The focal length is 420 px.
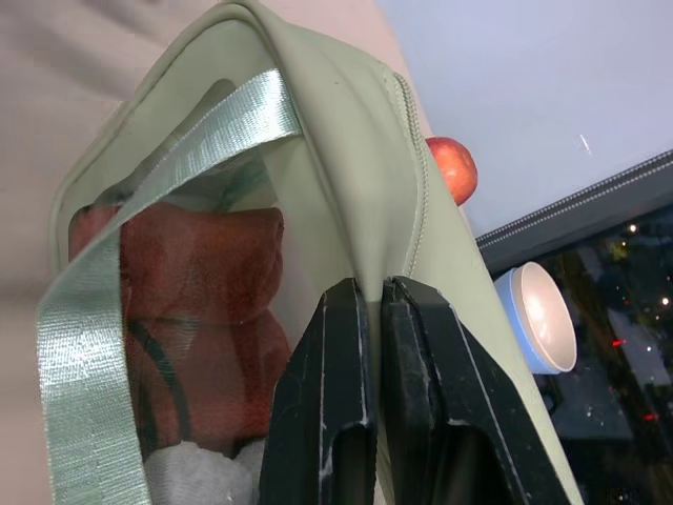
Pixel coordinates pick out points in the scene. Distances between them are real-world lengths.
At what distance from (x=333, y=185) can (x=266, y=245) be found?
0.07 m

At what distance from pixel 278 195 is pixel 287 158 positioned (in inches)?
0.40

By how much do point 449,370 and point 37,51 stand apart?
0.851 ft

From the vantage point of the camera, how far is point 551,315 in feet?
1.73

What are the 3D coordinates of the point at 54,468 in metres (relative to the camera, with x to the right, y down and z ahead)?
(-0.074, 0.059, 0.110)

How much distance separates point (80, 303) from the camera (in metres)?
0.12

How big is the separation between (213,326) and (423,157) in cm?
9.7

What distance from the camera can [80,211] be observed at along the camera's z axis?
171 mm

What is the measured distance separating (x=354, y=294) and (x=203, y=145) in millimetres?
56

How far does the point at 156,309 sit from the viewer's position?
0.15 metres

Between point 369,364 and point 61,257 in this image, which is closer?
point 369,364

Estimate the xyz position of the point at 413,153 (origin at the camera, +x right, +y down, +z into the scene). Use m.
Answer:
(0.026, -0.031, 0.132)

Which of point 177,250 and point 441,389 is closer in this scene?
point 441,389

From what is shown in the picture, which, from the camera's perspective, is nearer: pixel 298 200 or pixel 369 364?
pixel 369 364

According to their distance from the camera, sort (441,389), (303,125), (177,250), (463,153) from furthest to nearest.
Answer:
(463,153) > (177,250) > (303,125) > (441,389)

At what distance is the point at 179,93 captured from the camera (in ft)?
0.44

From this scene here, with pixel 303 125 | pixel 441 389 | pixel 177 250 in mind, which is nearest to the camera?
pixel 441 389

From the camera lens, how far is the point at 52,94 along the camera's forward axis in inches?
8.31

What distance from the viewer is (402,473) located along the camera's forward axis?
0.213 feet

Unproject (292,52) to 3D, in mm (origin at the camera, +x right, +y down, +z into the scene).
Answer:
(-10, -51, 105)

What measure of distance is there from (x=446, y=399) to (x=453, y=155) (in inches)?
16.35

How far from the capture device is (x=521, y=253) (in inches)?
29.91

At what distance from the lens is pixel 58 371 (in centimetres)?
11.4
